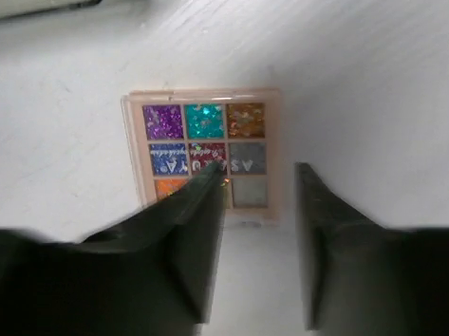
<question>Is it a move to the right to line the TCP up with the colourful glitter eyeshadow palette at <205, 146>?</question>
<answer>no</answer>
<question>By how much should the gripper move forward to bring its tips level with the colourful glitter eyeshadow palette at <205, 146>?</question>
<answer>2.6 cm</answer>
